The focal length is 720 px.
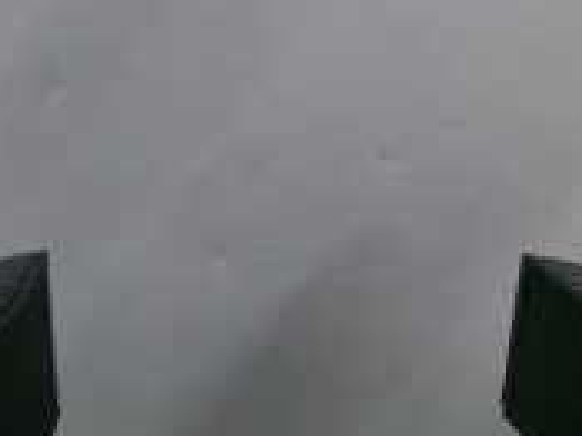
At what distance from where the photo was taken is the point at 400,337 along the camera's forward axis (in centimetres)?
14.5

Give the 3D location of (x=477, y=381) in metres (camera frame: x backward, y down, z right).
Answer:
(-0.148, 0.033, 0.037)

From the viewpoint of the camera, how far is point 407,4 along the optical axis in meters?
0.134

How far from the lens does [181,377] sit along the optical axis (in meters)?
0.145

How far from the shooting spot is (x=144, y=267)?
14.0 cm

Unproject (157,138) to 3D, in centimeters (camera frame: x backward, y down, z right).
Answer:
(-13.6, -1.5, -2.5)

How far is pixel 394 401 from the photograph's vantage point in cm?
14.8

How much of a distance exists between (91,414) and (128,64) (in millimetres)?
71

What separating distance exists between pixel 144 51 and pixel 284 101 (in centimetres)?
2.7

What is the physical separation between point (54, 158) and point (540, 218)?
93 millimetres

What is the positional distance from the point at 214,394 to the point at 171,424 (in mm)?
11

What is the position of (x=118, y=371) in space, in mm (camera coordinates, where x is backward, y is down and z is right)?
(-144, 31, -36)

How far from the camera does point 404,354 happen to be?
0.146 metres

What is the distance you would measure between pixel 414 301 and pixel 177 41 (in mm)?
67

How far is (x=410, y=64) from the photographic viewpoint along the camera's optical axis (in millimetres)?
136

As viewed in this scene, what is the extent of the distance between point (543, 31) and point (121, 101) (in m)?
0.077

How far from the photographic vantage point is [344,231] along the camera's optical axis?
0.462 ft

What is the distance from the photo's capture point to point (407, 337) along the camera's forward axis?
0.476 ft
